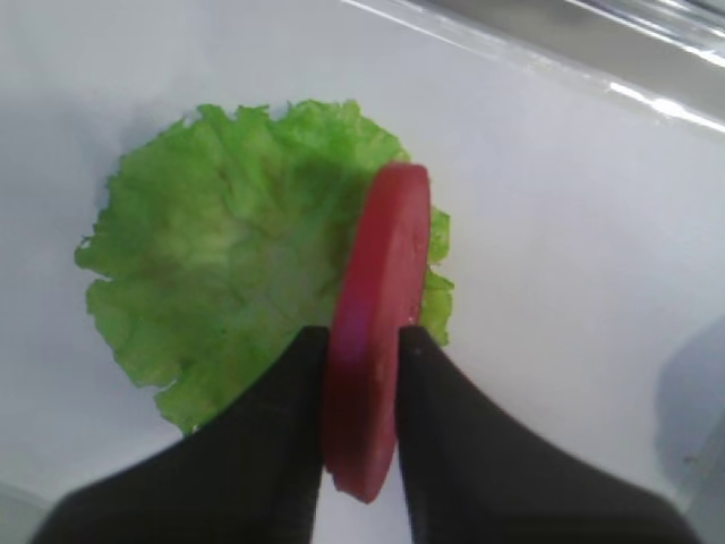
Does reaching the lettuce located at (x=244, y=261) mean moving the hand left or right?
Hmm, left.
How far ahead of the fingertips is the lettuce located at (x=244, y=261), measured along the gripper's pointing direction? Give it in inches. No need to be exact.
3 in from the fingertips.
